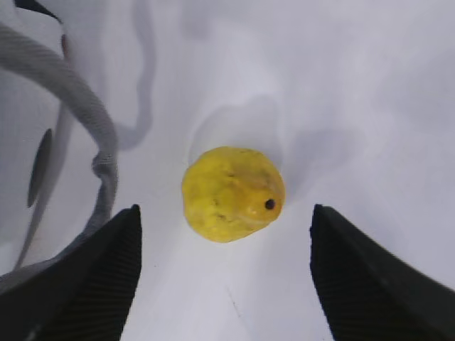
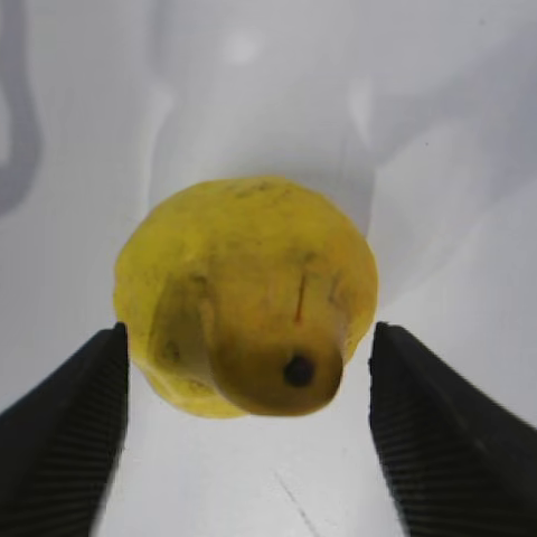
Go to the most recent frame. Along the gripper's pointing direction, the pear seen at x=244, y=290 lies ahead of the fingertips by 8 mm.
